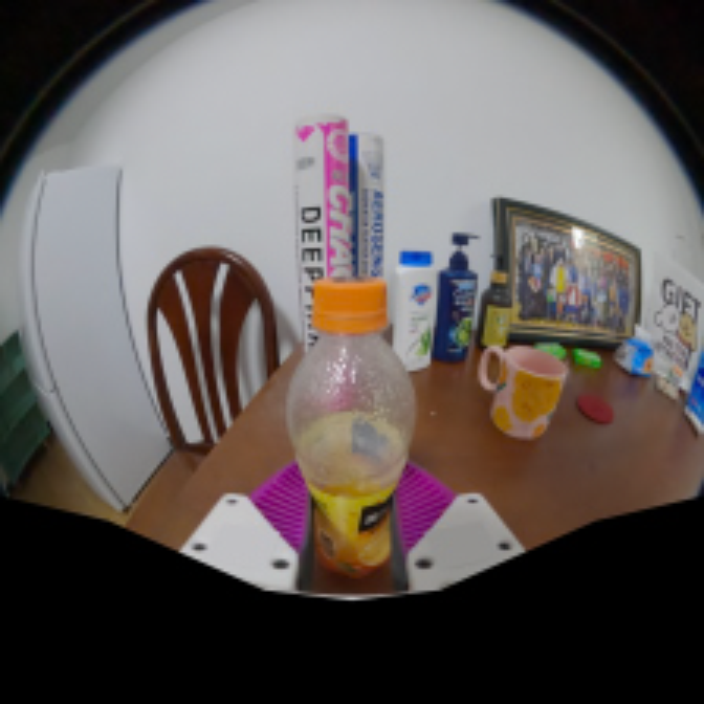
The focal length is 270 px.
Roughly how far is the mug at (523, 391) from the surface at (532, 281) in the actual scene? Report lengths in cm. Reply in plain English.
The mug at (523, 391) and the surface at (532, 281) are 42.8 cm apart.
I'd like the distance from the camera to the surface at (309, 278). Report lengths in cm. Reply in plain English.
In camera coordinates, the surface at (309, 278) has a depth of 31.0 cm.
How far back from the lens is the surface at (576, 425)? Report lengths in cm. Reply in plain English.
In this image, the depth of the surface at (576, 425) is roughly 30.0 cm.
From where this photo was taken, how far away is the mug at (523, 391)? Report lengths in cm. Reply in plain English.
From where the picture was taken, the mug at (523, 391) is about 28.3 cm away.
